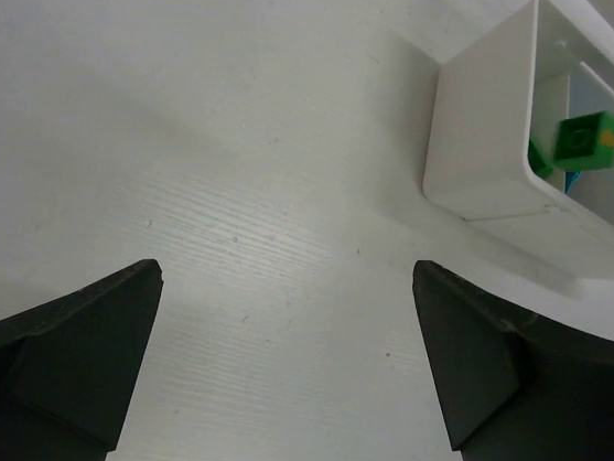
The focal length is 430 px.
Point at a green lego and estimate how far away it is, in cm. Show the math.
Location: (589, 138)
Opposite edges: (587, 116), (587, 169)
Span in the image = 169 - 116 = 53 px
Physical span ≈ 3.8 cm
Distance = focal length × physical span / span in the image = 430 × 3.8 / 53 = 30.8 cm
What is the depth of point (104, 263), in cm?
20.9
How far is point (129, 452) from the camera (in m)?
0.204
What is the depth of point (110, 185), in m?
0.216
